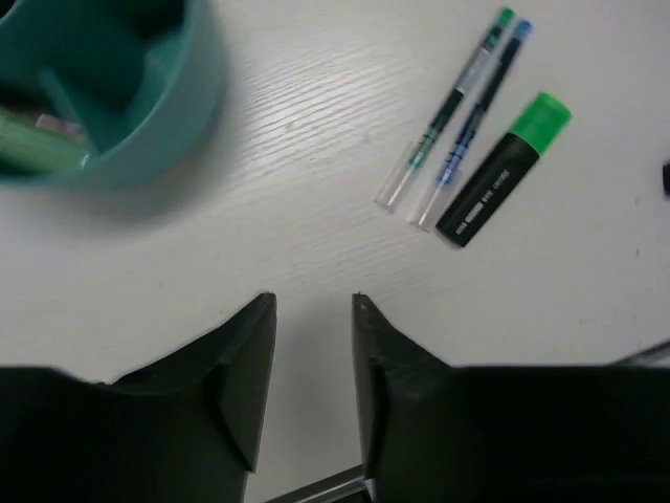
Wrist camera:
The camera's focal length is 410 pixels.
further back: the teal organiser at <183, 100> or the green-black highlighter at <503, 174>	green-black highlighter
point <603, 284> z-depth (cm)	27.5
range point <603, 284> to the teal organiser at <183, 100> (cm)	28.2
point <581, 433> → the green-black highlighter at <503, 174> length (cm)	24.3
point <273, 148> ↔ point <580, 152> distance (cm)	19.7
